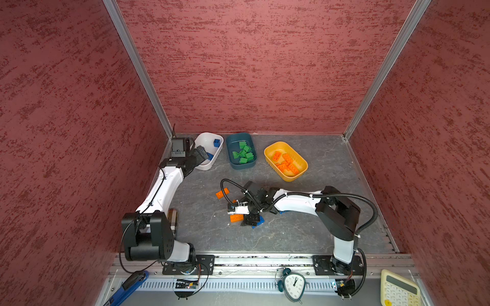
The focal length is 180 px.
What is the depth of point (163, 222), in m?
0.435
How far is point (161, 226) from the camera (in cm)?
42.6
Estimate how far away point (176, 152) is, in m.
0.666
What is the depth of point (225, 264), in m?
0.773
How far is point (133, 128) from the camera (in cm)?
88.7
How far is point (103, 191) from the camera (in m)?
0.711
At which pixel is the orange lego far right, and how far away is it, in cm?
(289, 160), 108.0 cm
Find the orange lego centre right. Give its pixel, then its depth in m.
(283, 168), 1.045 m
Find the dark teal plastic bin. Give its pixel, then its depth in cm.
(242, 154), 110.4 cm
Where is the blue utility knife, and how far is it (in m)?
(133, 281), 0.682 m
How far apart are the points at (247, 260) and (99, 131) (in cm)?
77.8
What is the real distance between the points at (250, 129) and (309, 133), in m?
0.407
